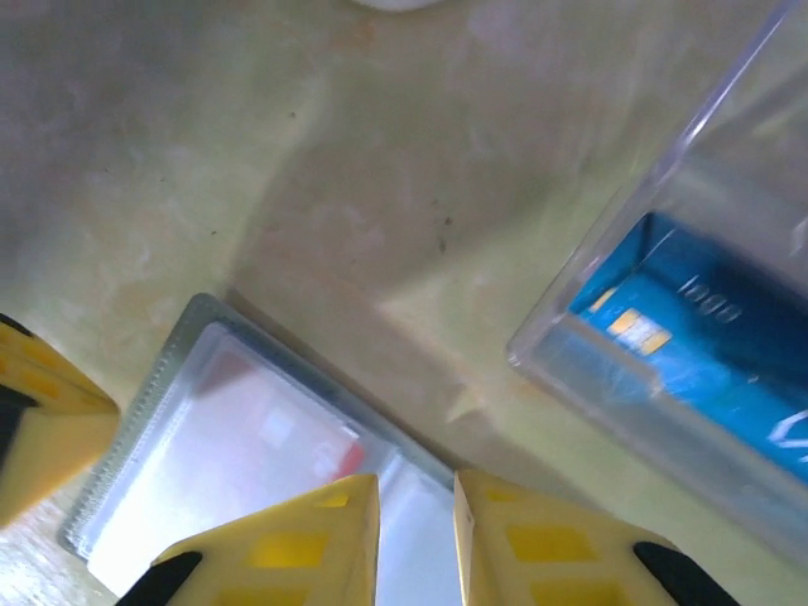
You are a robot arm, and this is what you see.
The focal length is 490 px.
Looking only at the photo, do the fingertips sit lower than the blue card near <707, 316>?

Yes.

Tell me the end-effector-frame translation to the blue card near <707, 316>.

Using the gripper's own axes, the move from the fingertips to the blue card near <707, 316> is 58 mm right, 29 mm up and 19 mm forward.

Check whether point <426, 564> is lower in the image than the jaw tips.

Yes.

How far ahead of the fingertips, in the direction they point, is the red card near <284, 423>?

The forward distance from the fingertips along the gripper's axis to the red card near <284, 423> is 50 mm.

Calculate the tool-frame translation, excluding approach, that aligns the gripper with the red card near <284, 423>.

The sideways and vertical offset from the gripper's axis to the red card near <284, 423> is 39 mm left and 23 mm down.

